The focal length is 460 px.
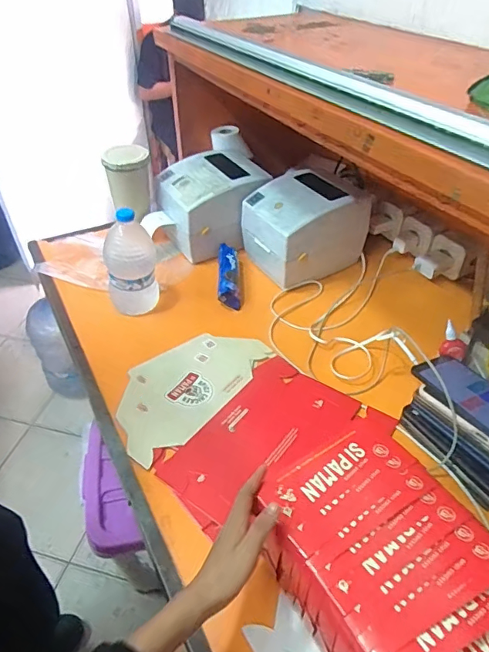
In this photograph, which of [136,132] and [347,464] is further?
[136,132]

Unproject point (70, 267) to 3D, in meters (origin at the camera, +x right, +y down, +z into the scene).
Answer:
(-0.375, -0.127, 0.985)

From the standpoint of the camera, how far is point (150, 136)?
8.695 ft

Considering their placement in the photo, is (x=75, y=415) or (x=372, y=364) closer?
(x=372, y=364)

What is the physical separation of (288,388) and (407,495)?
0.301 meters

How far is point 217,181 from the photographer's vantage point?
0.951 metres

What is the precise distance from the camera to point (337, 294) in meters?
0.925

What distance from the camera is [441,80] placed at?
25.04 inches

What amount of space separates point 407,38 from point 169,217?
569mm

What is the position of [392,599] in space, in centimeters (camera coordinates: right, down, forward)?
(12.6, 23.4, 39.1)

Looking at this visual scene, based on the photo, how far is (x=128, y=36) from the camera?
2272 mm

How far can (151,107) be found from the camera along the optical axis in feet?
8.447

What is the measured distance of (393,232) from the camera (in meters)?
1.018

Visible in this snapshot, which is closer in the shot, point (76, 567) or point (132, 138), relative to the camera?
point (76, 567)

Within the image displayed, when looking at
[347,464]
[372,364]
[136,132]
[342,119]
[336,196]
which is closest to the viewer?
[347,464]

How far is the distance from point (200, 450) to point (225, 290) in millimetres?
349

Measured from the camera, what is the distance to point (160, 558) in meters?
0.537

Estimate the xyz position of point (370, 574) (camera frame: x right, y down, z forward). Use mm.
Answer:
(112, 222, 407)

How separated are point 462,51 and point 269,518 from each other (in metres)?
0.787

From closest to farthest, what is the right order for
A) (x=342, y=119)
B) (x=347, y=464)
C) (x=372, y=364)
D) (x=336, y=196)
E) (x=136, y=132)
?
1. (x=347, y=464)
2. (x=342, y=119)
3. (x=372, y=364)
4. (x=336, y=196)
5. (x=136, y=132)

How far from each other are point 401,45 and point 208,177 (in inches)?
16.67

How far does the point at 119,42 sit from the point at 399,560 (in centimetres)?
257.4

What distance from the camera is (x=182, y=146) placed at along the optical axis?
3.563ft
